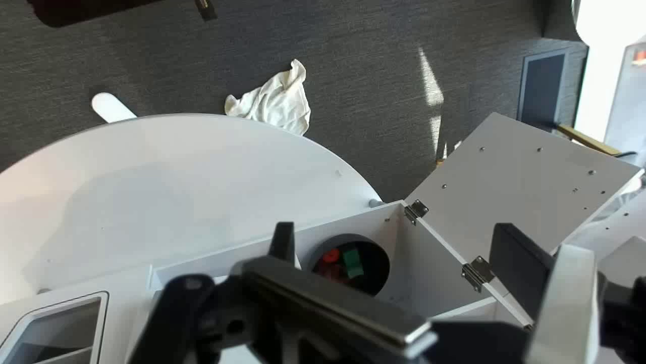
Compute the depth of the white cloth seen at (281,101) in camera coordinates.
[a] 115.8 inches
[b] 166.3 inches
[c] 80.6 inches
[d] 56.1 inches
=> [d] 56.1 inches
